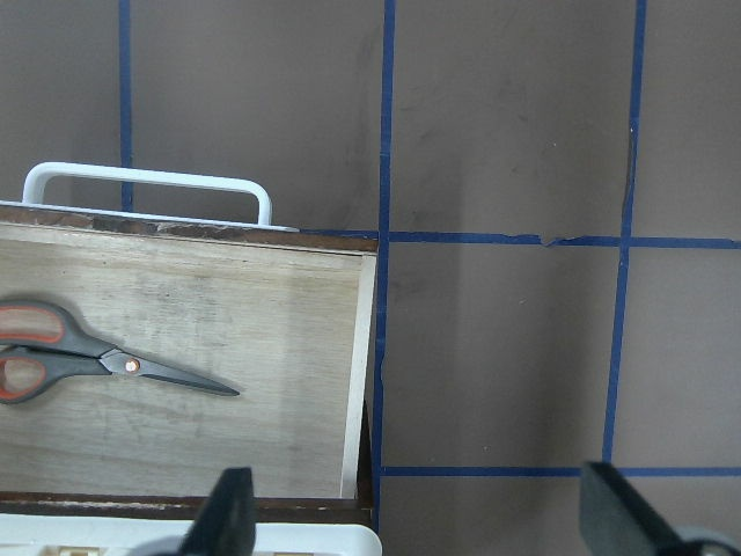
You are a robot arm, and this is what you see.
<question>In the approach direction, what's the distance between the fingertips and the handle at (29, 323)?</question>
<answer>Roughly 230mm</answer>
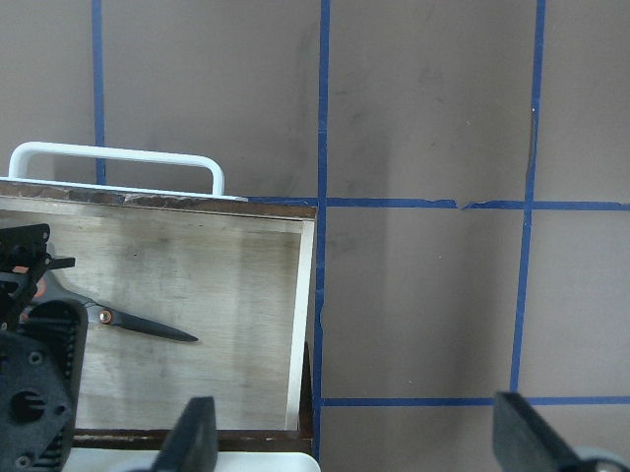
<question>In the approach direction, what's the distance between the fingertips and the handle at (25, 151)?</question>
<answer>Roughly 209mm</answer>
